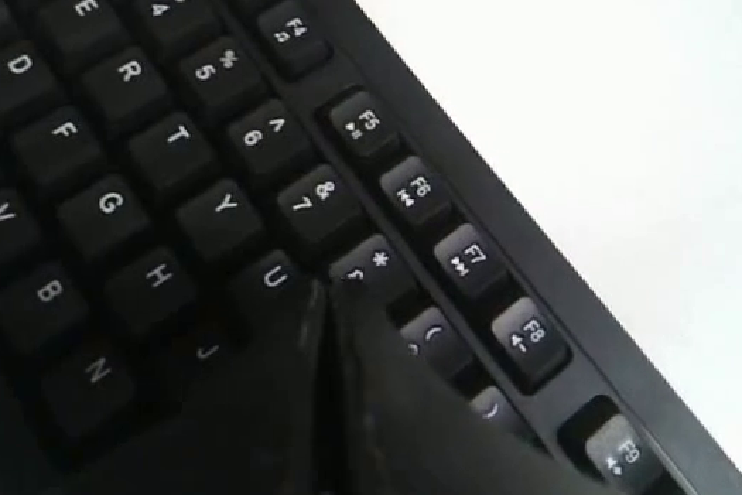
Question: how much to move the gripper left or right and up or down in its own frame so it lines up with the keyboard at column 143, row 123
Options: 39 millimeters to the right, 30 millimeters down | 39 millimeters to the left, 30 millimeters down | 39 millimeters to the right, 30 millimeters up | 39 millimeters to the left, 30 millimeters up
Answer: 39 millimeters to the left, 30 millimeters up

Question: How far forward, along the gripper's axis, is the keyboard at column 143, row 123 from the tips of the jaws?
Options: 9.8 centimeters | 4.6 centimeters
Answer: 4.6 centimeters

